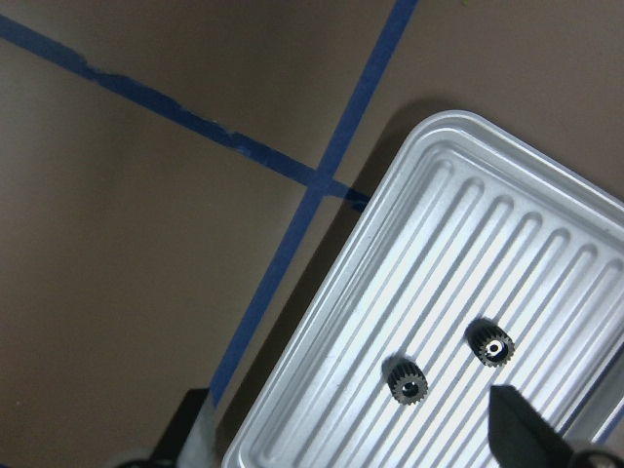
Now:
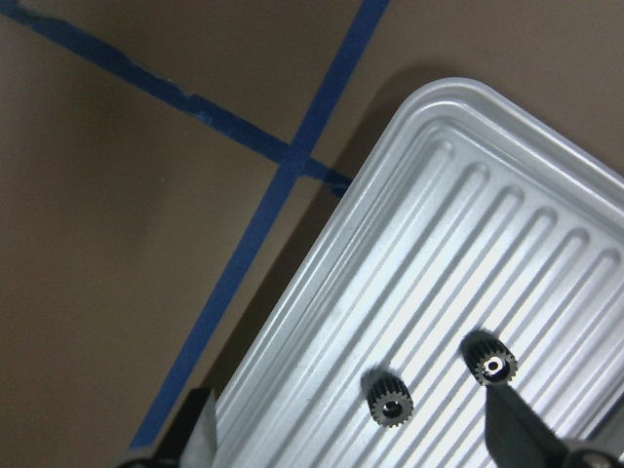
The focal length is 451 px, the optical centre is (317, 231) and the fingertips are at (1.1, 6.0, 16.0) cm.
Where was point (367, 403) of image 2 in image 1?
[387, 385]
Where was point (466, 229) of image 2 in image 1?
[466, 233]
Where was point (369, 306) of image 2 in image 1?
[386, 302]
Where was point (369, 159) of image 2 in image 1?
[383, 180]
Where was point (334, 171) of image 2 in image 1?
[353, 189]
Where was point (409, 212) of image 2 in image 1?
[418, 221]
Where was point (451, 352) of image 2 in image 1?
[458, 338]
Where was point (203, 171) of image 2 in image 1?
[243, 195]
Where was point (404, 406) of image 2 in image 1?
[420, 386]
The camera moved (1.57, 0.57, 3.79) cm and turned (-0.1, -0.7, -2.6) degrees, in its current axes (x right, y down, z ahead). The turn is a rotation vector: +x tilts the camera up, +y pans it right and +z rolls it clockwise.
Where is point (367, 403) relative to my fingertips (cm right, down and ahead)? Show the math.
Match in image 1: (387, 385)
Lens distortion: small
With the camera's turn undone = (387, 385) rotated by (0.1, 0.7, 2.6) degrees = (386, 388)
Shift in x = 386 - 367 = 19 px
Pixels from centre = 386 - 317 = 69 px
Depth = (focal length × move right - pixels from centre × move ahead) / shift = (451 × 1.57 - 69 × 3.79) / 19 = (708.07 - 261.51) / 19 = 446.56 / 19 = 23.5 cm
Right of the camera = (x - centre x) × depth / focal length = (367 - 317) × 23.5 / 451 = 2.6 cm
Down from the camera = (y - centre y) × depth / focal length = (403 - 231) × 23.5 / 451 = 9.0 cm
Offset = (right, down, depth) - fingertips = (2.6, 9.0, 23.5) - (1.1, 6.0, 16.0) = (1.5, 3.0, 7.5) cm
Between the fingers? no
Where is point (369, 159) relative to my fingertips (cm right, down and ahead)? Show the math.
Match in image 1: (383, 180)
Lens distortion: small
With the camera's turn undone = (383, 180) rotated by (0.1, 0.7, 2.6) degrees = (391, 182)
Shift in y = 182 - 159 = 23 px
Pixels from centre = 182 - 231 = -49 px
Depth = (focal length × move down - pixels from centre × move ahead) / shift = (451 × 0.57 - (-49) × 3.79) / 23 = (257.07 - (-185.71)) / 23 = 442.78 / 23 = 19.3 cm
Right of the camera = (x - centre x) × depth / focal length = (369 - 317) × 19.3 / 451 = 2.2 cm
Down from the camera = (y - centre y) × depth / focal length = (159 - 231) × 19.3 / 451 = -3.1 cm
Offset = (right, down, depth) - fingertips = (2.2, -3.1, 19.3) - (1.1, 6.0, 16.0) = (1.1, -9.1, 3.3) cm
Between the fingers? no
